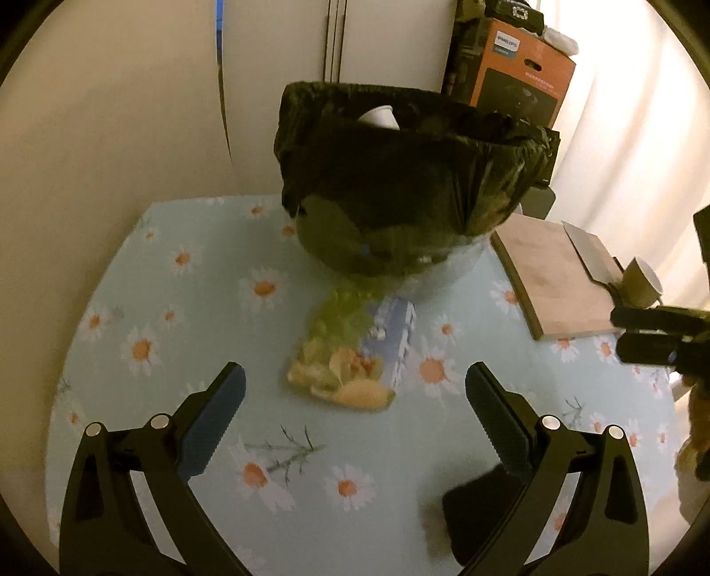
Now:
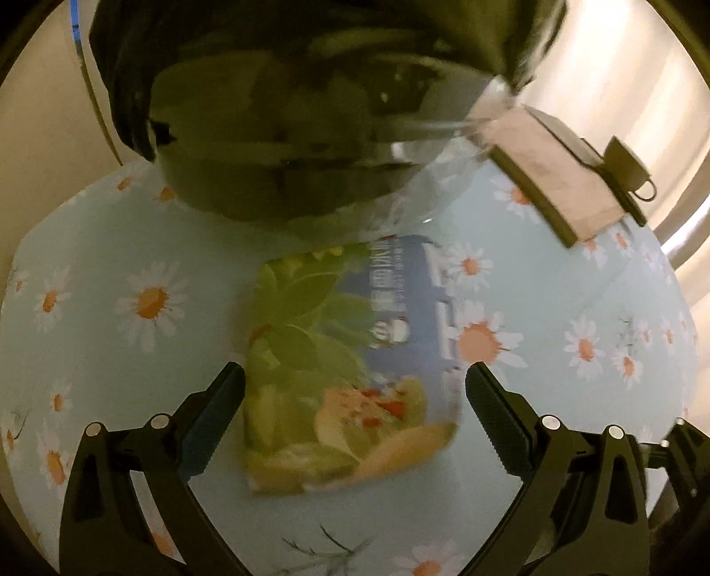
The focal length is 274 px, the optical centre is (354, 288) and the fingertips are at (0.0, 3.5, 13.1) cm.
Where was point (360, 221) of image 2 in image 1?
[387, 285]
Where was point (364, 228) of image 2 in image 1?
[388, 289]
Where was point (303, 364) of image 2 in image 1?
[336, 333]
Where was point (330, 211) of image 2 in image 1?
[374, 276]
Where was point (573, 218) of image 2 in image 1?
[547, 319]
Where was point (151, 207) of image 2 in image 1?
[275, 235]
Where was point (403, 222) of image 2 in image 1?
[413, 292]
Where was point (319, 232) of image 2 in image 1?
[364, 283]
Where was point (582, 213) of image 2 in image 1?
[562, 317]
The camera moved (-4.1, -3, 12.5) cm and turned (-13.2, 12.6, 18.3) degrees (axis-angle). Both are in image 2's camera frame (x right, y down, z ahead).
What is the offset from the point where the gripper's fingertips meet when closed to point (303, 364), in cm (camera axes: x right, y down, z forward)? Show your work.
Same point in image 1: (336, 333)
Lens distortion: small
Without the rotation = (336, 333) rotated by (13.2, -12.6, -18.3) degrees = (281, 284)
Disparity in y = 284 - 364 = -80 px
Pixels from centre = 284 - 288 = -4 px
Depth = (focal length × move down - pixels from centre × move ahead) / disparity = (274 × (-3) - (-4) × 12.5) / (-80) = (-822 - (-50)) / (-80) = -772 / (-80) = 9.7 cm
Right of the camera ≈ -1.9 cm
Down from the camera ≈ 2.8 cm
Offset = (right, down, depth) - fingertips = (-1.9, 2.8, 9.7) - (0.0, 3.5, 13.1) = (-1.9, -0.7, -3.4) cm
Between the fingers? maybe
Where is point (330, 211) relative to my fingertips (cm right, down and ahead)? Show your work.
Same point in image 1: (374, 276)
Lens distortion: small
Without the rotation = (374, 276) rotated by (13.2, -12.6, -18.3) degrees = (298, 215)
Disparity in x = 298 - 330 = -32 px
Pixels from centre = 298 - 354 = -56 px
Depth = (focal length × move right - pixels from centre × move ahead) / disparity = (274 × (-4.1) - (-56) × 12.5) / (-32) = (-1123.4 - (-700)) / (-32) = -423.4 / (-32) = 13.2 cm
Right of the camera = (x - centre x) × depth / focal length = (330 - 354) × 13.2 / 274 = -1.2 cm
Down from the camera = (y - centre y) × depth / focal length = (211 - 288) × 13.2 / 274 = -3.7 cm
Offset = (right, down, depth) - fingertips = (-1.2, -3.7, 13.2) - (0.0, 3.5, 13.1) = (-1.2, -7.2, 0.1) cm
Between the fingers? no
